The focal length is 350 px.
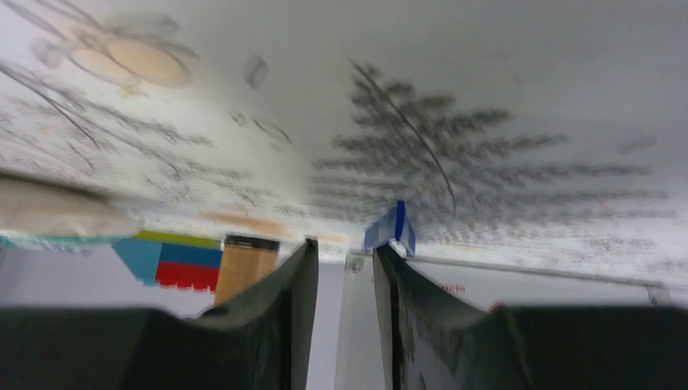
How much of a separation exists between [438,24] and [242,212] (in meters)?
0.14

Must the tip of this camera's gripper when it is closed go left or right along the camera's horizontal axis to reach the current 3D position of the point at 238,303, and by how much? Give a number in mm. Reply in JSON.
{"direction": "left", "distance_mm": 23}

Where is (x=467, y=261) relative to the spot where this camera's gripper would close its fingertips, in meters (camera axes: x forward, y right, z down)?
(0.111, 0.090, 0.028)

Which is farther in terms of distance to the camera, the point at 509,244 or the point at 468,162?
the point at 509,244

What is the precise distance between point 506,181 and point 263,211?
107 millimetres

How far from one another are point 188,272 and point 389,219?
28.9cm

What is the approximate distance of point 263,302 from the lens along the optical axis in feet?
0.25

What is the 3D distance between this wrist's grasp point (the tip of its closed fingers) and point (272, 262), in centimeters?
15.0

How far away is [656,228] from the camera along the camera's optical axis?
0.09 meters

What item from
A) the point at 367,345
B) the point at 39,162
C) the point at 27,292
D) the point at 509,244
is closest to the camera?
the point at 39,162

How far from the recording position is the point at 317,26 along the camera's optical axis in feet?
0.11

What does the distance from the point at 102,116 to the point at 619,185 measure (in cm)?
9.6

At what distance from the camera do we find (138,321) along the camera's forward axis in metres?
0.03

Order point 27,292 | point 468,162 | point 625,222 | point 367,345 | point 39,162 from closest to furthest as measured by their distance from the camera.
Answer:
point 468,162
point 625,222
point 39,162
point 367,345
point 27,292

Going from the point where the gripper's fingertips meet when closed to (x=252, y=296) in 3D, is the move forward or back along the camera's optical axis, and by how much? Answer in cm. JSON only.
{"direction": "back", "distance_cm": 6.8}

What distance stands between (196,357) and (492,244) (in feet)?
0.49

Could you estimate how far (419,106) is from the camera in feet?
0.15

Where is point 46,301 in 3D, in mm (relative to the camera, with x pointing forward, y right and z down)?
(585, -507, 172)

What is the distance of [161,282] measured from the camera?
1.102 feet

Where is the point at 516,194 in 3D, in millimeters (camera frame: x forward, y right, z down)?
(78, 38, -1)

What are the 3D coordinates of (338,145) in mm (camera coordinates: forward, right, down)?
(63, -2, -9)

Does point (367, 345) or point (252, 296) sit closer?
point (252, 296)

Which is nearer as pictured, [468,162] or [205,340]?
[205,340]

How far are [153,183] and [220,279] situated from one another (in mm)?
170

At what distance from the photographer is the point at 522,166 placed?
0.199ft

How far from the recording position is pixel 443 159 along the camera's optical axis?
6.3 cm

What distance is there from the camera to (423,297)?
80 mm
